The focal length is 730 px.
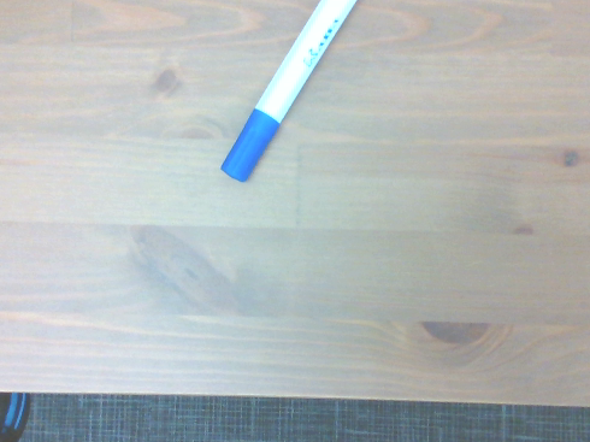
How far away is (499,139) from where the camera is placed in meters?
0.383

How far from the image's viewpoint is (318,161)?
38.1 centimetres

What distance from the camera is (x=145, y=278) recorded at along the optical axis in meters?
0.375

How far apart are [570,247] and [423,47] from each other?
12.9 cm

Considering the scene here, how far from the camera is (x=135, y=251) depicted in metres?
0.376

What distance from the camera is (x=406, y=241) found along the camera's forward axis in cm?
38.0

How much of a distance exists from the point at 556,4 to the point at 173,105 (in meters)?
0.206

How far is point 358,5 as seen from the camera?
0.383m

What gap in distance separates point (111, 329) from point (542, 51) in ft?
0.872

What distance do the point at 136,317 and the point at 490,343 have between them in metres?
0.183

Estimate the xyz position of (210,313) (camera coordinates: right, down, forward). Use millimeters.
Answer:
(-44, 48, 376)

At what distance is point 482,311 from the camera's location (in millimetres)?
380

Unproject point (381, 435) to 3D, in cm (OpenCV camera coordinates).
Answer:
(11.5, 28.8, 98.4)

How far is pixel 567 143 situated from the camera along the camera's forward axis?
1.260 ft

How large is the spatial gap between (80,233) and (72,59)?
0.090 metres

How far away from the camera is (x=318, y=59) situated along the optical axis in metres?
0.381

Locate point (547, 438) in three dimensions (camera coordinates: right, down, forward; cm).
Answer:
(33.7, 29.1, 98.6)
